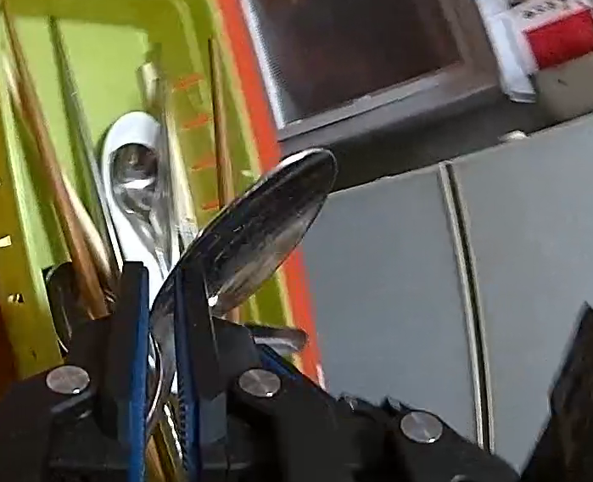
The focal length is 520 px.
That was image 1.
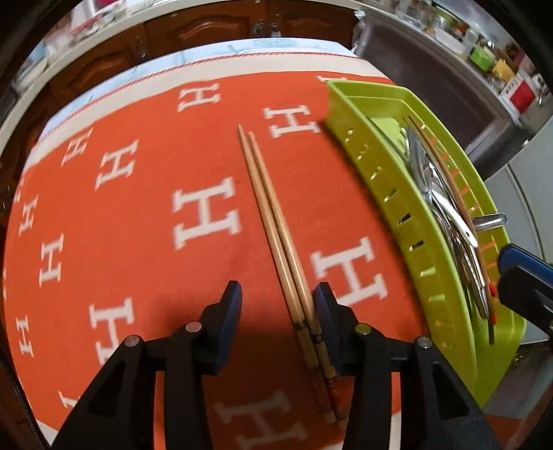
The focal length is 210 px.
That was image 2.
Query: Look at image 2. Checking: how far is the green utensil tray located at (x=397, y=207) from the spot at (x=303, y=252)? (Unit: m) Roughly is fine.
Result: 0.07 metres
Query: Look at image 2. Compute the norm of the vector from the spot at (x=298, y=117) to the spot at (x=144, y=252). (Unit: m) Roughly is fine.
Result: 0.18 metres
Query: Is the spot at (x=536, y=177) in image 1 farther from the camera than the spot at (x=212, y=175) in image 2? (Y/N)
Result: Y
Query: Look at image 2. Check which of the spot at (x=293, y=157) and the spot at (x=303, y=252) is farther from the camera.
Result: The spot at (x=293, y=157)
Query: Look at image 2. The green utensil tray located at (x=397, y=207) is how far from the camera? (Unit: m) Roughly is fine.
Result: 0.13 metres
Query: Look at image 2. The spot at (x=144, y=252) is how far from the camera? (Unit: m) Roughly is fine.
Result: 0.13 metres
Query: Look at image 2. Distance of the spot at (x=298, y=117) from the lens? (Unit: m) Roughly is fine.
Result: 0.18 metres
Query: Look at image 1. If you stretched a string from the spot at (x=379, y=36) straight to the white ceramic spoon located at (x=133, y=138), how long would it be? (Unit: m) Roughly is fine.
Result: 0.48 metres
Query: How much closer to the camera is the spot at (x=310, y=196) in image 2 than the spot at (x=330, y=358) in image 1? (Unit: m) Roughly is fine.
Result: 0.59 metres
